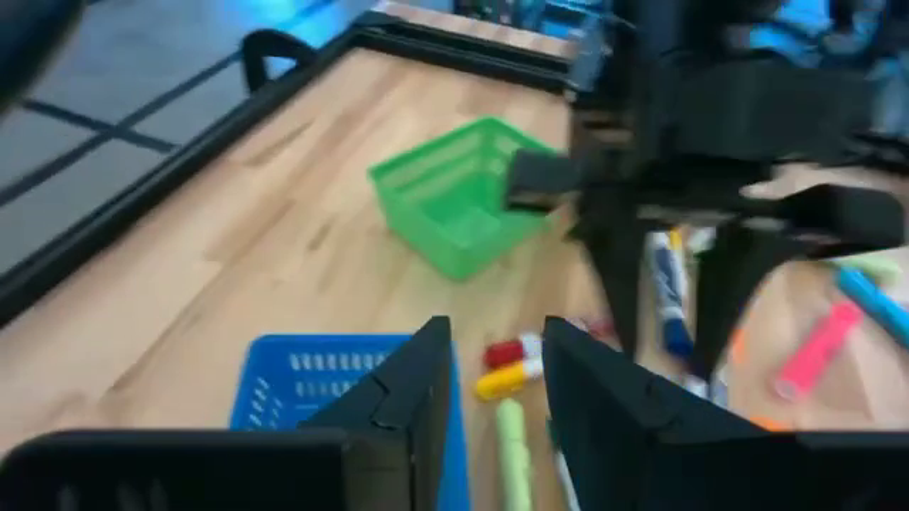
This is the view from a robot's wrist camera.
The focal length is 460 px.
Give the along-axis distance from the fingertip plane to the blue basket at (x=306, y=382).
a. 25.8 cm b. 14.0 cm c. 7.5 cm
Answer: b. 14.0 cm
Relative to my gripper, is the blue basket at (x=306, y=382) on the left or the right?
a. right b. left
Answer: b. left
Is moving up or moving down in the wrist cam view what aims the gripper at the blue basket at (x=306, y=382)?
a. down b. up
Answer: a. down
